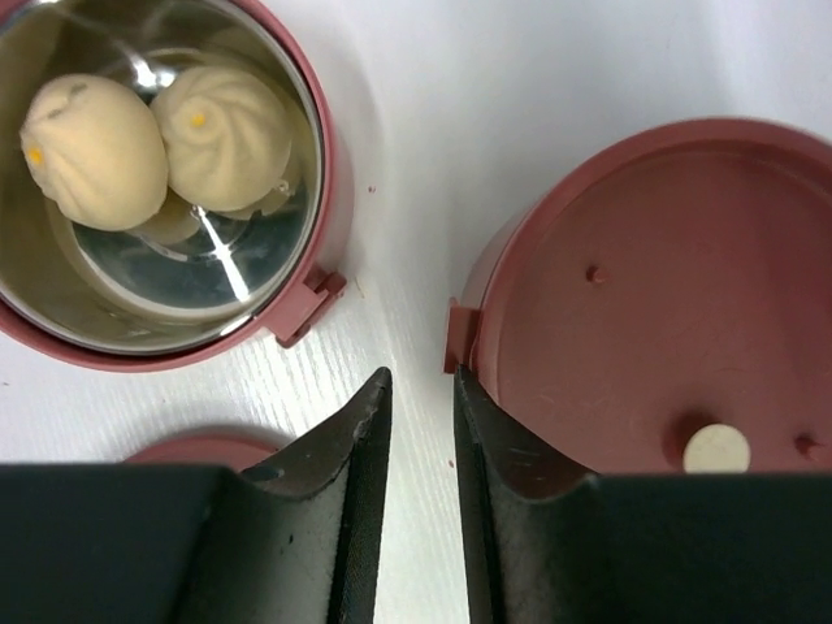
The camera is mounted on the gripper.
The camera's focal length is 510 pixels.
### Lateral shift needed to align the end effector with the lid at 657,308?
right 7.2 cm

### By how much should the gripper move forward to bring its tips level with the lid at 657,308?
approximately 1.8 cm

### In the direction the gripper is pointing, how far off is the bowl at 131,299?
approximately 6.9 cm

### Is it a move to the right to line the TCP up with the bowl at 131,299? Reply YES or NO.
NO

